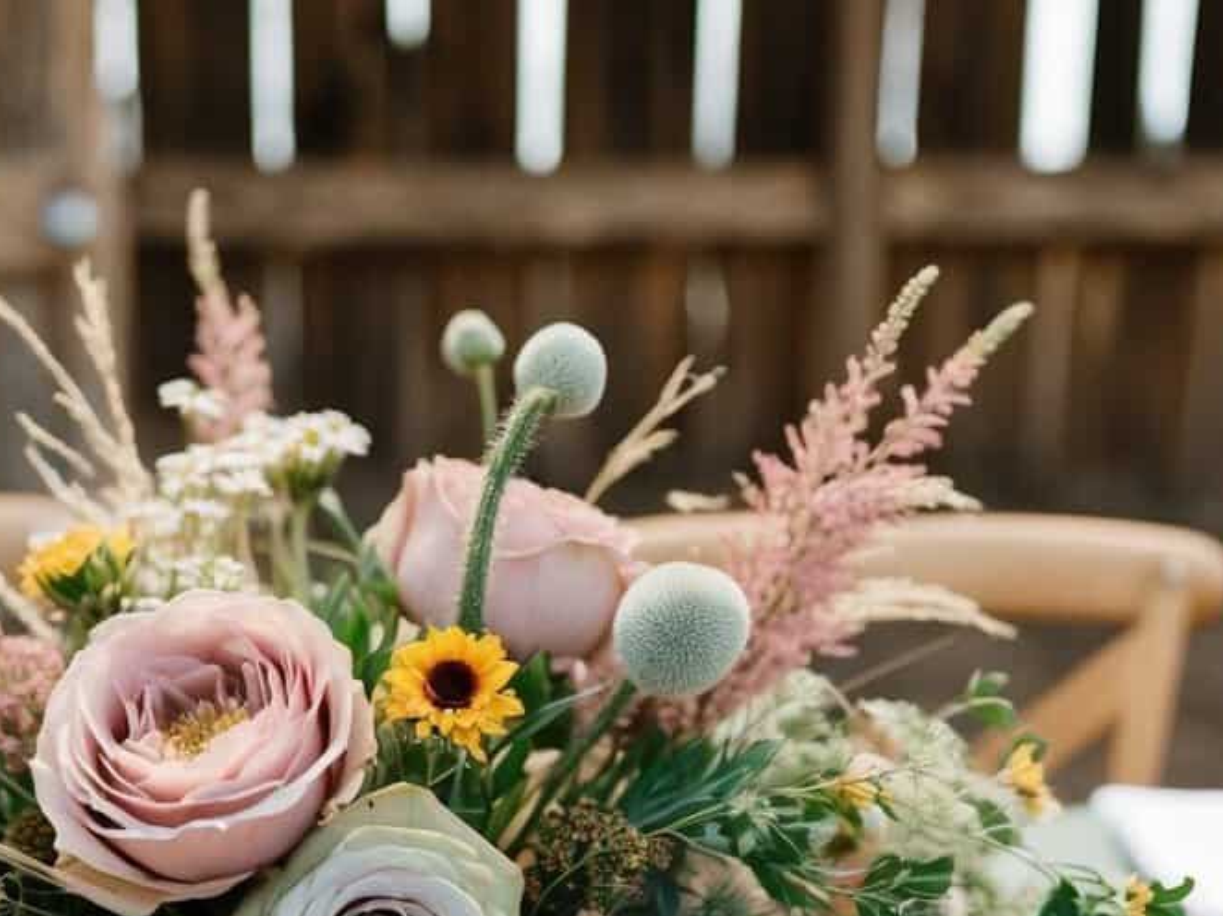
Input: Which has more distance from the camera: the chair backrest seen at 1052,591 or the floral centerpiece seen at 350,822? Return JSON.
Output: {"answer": "chair backrest"}
